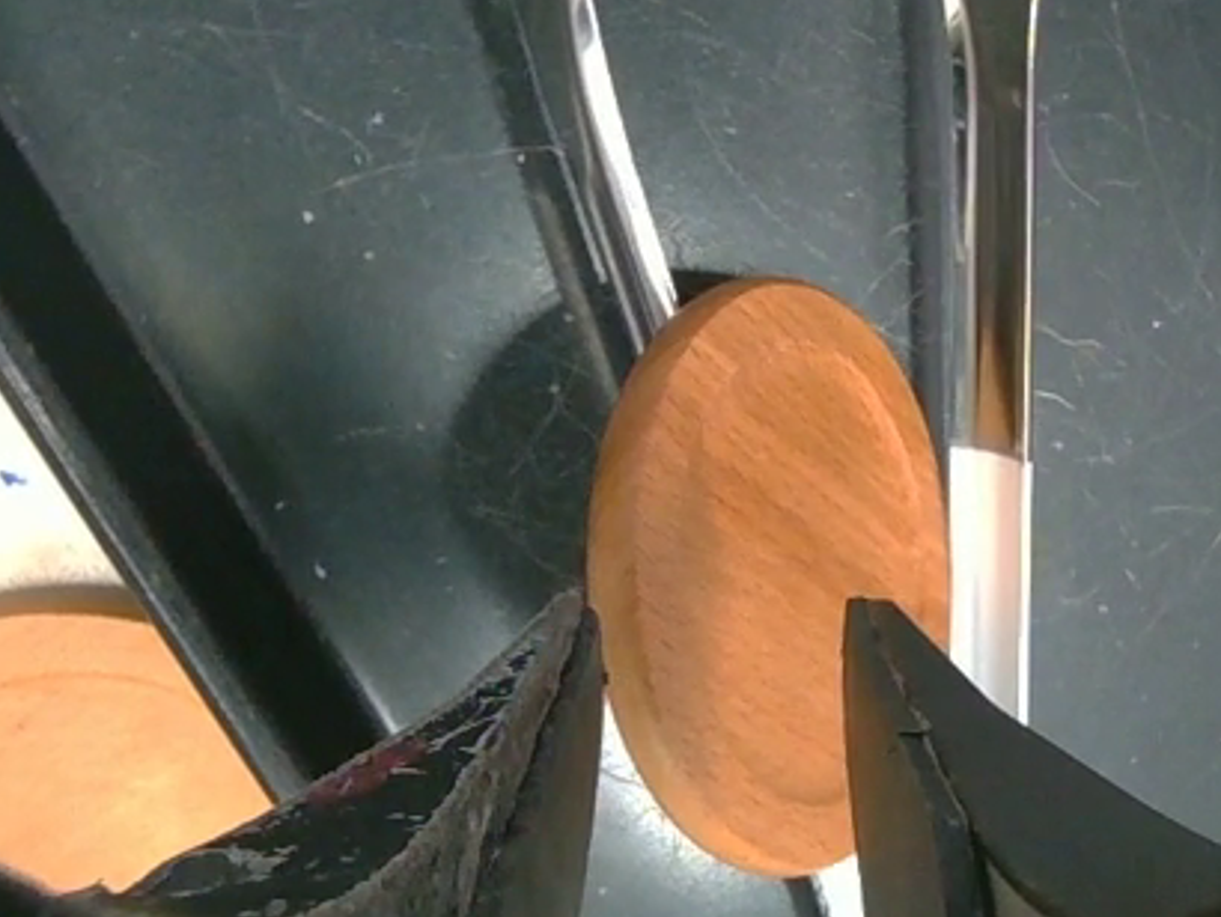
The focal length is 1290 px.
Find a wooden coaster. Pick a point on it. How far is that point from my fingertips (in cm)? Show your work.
Where the fingertips would meet: at (728, 621), depth ≈ 14.9 cm
Wooden coaster: at (766, 510), depth ≈ 18.4 cm
Ahead = object depth − fingertip depth = 18.4 − 14.9 = 3.5 cm
Right of the fingertips ≈ 0.4 cm
Down from the fingertips ≈ -1.1 cm
Total distance = √(ahead² + right² + down²) = √(3.5² + 0.4² + (-1.1)²) = 3.7 cm
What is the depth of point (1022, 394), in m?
0.212
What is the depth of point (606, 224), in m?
0.213
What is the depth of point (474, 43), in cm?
20.2
